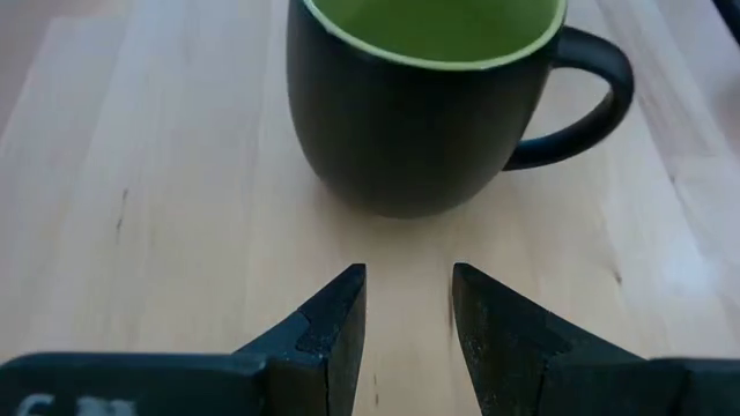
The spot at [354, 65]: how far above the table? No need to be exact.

About 99 mm.

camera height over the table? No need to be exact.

About 178 mm.

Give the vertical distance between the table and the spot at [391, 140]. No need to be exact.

About 78 mm.

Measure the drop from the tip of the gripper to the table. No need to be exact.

About 71 mm.

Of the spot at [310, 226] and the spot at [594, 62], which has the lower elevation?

The spot at [310, 226].

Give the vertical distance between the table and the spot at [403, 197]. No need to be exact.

About 50 mm.

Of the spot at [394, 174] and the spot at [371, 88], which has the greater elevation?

The spot at [371, 88].

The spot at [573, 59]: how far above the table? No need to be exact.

About 87 mm.

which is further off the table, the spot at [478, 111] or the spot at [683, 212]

The spot at [478, 111].

